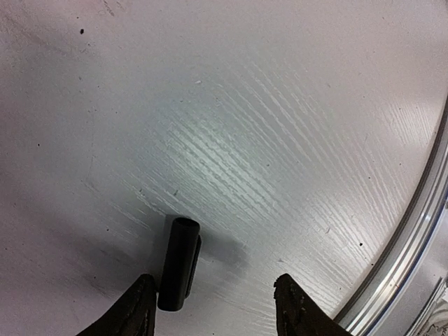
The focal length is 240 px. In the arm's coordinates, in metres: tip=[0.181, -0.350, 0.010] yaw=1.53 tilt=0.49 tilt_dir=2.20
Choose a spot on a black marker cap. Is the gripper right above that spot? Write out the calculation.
Black marker cap: pixel (179, 262)
Going straight down, the gripper lands at: (209, 271)
Error right in the image ≈ -0.016 m
Error up in the image ≈ 0.013 m
Image right, in the arm's axes = (cos(yaw), sin(yaw)) = (cos(1.53), sin(1.53)) = (0.041, 0.999)
Image up, in the arm's axes = (-sin(yaw), cos(yaw)) = (-0.999, 0.041)
Move = error right × image right + error up × image up = -0.016 × (0.041, 0.999) + 0.013 × (-0.999, 0.041) = (-0.014, -0.015) m
New position = tip + move = (0.181, -0.350) + (-0.014, -0.015) = (0.167, -0.365) m
Distance to move = √((-0.014)² + (-0.015)²) = 0.021 m
Lined up (within 0.02 m)? 0.021 ≥ 0.02, so no
